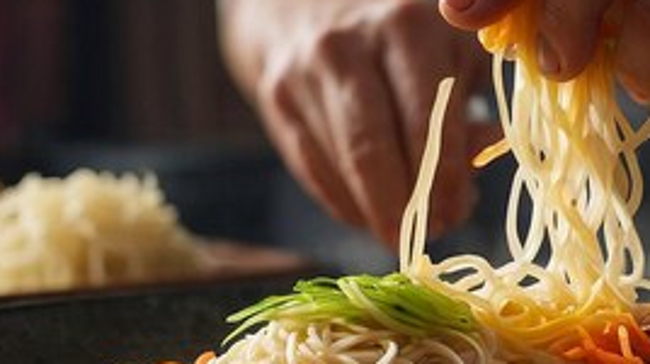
Operator: Could you estimate how far the leafy green garnish @ 362,306 is from the camera?
[1] 85.9cm
[2] 43.0cm
Robot: 1
Operator: Whats the length of the leafy green garnish @ 362,306
[1] 4.8cm
[2] 7.5cm
Robot: 2
